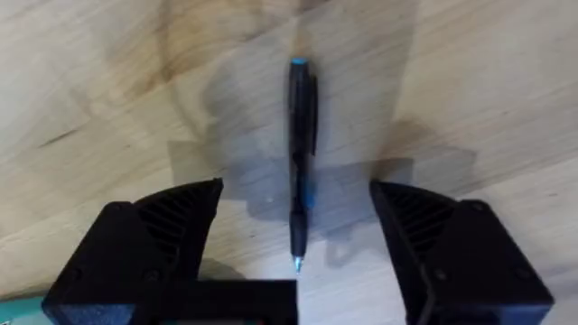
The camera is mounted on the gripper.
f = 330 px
<question>Range to the pen at pixel column 301, row 162?</question>
<answer>I'd estimate 0.199m.</answer>
<question>Range to the spot at column 480, row 58?</question>
<answer>I'd estimate 0.174m.</answer>
<question>Range to the spot at column 44, row 269?</question>
<answer>I'd estimate 0.258m.</answer>
<question>Range to the spot at column 307, row 288?</question>
<answer>I'd estimate 0.248m.</answer>
<question>Range to the spot at column 564, row 127?</question>
<answer>I'd estimate 0.185m.</answer>
<question>Range to the spot at column 460, row 156?</question>
<answer>I'd estimate 0.197m.</answer>
